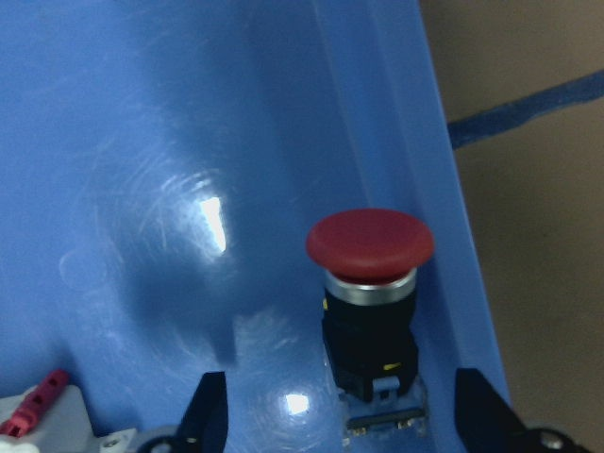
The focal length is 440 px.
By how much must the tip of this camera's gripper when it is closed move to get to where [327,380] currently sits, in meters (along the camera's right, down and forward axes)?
(-0.003, 0.004, 0.016)

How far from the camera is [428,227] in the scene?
136 millimetres

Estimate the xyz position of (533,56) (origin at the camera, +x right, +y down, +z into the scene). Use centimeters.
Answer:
(8.6, -6.4, 16.5)

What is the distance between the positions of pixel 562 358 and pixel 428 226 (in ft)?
0.33

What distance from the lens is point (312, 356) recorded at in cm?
17.4

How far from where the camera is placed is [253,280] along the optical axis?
0.17 metres

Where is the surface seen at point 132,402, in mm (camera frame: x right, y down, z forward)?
(-68, 69, 170)

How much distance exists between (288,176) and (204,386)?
0.08m

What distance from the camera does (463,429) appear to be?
0.469 feet

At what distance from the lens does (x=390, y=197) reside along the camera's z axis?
15.9 centimetres

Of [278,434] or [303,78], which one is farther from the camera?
[278,434]

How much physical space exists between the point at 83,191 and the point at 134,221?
0.79 inches

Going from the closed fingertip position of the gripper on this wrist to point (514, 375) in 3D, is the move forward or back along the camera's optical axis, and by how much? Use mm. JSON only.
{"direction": "forward", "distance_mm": 29}

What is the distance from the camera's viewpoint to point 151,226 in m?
0.16

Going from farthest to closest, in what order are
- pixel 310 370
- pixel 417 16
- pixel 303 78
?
pixel 310 370 → pixel 303 78 → pixel 417 16

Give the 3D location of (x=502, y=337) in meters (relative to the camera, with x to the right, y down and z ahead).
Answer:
(0.084, 0.048, 0.186)

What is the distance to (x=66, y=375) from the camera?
0.16 meters

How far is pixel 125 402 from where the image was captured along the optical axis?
0.17 metres

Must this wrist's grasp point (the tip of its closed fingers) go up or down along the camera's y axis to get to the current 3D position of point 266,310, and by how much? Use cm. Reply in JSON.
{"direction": "up", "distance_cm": 2.6}

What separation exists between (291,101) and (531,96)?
9.3 cm

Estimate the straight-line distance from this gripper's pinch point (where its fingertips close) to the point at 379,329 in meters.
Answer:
0.04

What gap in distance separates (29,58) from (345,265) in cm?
12.5

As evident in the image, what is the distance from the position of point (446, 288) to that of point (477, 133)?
0.06 m

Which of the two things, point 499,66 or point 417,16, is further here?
point 499,66

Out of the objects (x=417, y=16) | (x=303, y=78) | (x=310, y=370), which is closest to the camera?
(x=417, y=16)

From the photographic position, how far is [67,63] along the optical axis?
0.481 feet

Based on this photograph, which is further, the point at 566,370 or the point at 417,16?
the point at 566,370
